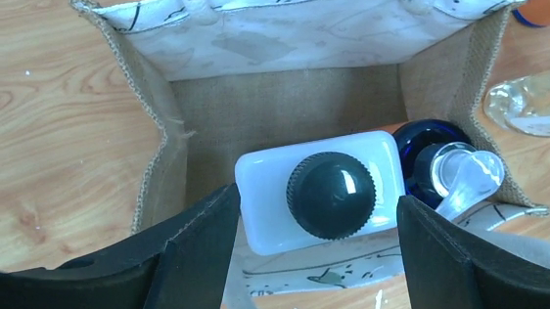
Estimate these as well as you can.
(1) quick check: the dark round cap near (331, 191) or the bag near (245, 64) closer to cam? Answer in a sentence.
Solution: Comparing the dark round cap near (331, 191) with the bag near (245, 64), the nearer to the camera is the dark round cap.
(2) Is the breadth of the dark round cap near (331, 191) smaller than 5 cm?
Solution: yes
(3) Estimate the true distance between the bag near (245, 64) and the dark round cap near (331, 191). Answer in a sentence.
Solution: The bag near (245, 64) and the dark round cap near (331, 191) sit about 17.2 cm from each other.
